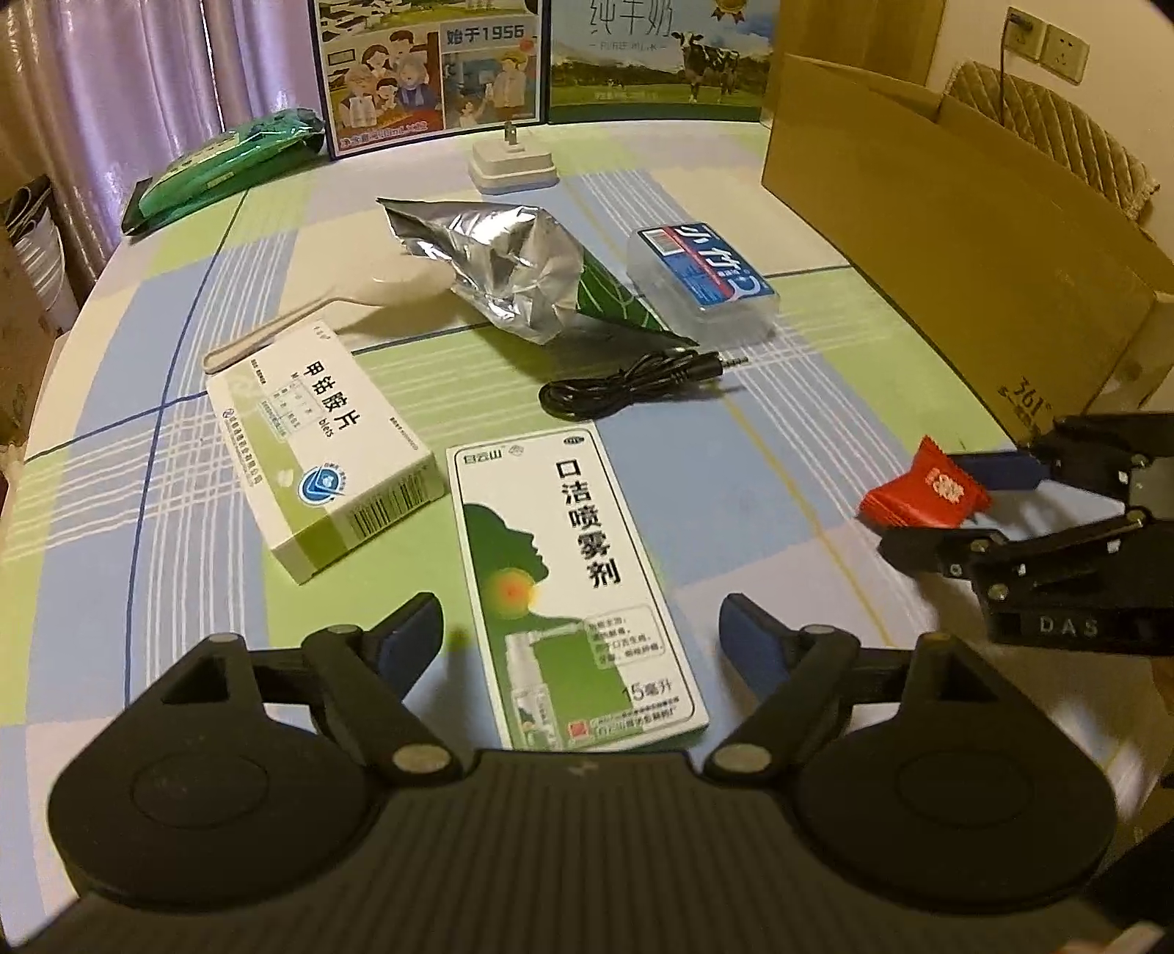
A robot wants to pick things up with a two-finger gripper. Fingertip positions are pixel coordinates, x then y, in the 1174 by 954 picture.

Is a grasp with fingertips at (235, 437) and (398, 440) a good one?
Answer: No

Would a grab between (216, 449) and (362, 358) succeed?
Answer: Yes

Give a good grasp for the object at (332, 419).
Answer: [[227, 491], [394, 390]]

